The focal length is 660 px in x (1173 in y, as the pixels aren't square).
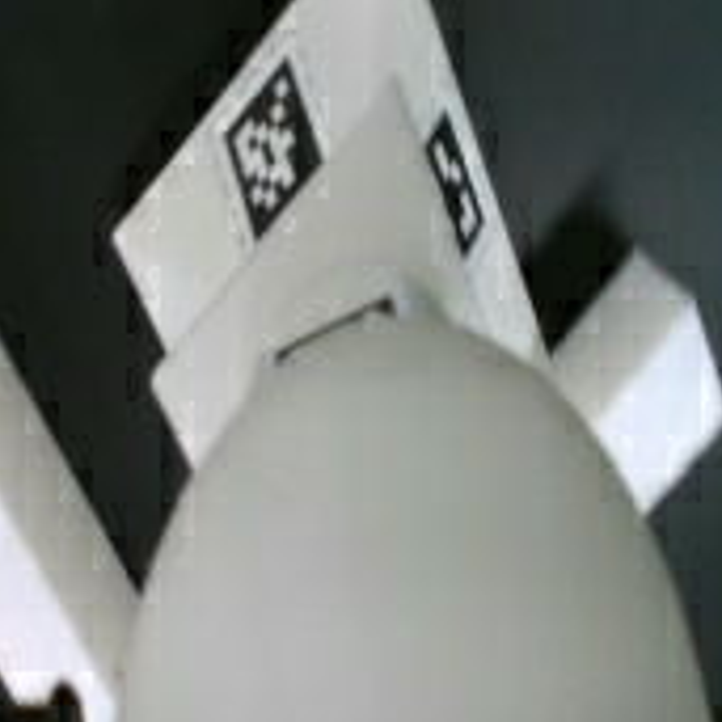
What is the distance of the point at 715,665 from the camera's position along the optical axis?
0.725 ft

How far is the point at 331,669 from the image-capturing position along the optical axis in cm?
5.9

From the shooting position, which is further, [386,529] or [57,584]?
[57,584]

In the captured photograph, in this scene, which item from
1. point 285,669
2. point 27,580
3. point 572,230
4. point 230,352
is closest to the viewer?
point 285,669

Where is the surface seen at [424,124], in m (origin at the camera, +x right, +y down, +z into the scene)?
(0.015, -0.033, 0.165)

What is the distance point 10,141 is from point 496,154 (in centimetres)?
12.9

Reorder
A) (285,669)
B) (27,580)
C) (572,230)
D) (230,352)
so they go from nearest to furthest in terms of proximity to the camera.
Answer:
(285,669) < (230,352) < (27,580) < (572,230)

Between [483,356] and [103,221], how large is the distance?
13.6cm

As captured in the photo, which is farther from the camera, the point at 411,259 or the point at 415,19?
the point at 415,19

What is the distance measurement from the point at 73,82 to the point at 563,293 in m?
0.137

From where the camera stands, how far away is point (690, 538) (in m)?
0.212

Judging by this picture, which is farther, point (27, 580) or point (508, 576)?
point (27, 580)

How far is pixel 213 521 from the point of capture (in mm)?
66

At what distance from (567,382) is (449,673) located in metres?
0.130

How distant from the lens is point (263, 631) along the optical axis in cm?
6.1

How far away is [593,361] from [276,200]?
86 mm

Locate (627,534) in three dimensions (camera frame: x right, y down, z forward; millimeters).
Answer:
(26, 10, 67)

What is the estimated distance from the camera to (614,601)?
0.063 metres

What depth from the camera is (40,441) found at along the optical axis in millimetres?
181

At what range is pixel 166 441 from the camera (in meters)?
0.190

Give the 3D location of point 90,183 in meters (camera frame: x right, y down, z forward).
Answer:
(-0.072, -0.027, 0.176)

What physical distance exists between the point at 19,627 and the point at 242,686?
0.130m

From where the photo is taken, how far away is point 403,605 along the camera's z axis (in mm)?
61
